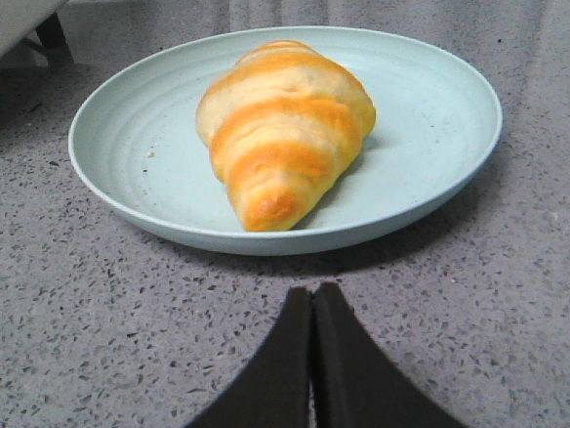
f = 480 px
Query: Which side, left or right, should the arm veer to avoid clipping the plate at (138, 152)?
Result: right
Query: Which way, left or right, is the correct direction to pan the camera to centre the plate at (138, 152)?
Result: left
